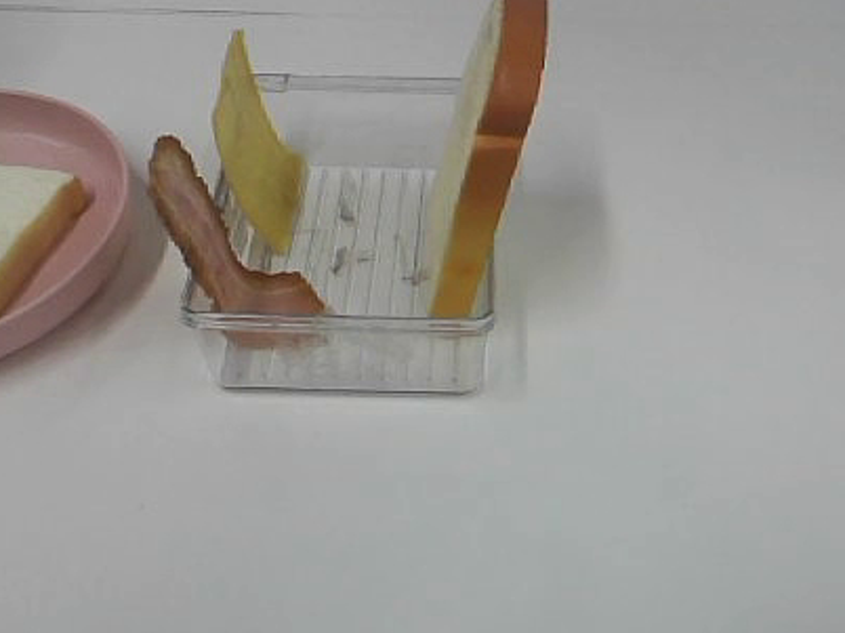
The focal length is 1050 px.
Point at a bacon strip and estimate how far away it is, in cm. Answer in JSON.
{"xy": [242, 289], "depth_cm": 45.6}
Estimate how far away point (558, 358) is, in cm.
48.9
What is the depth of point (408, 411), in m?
0.468
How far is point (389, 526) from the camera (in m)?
0.427
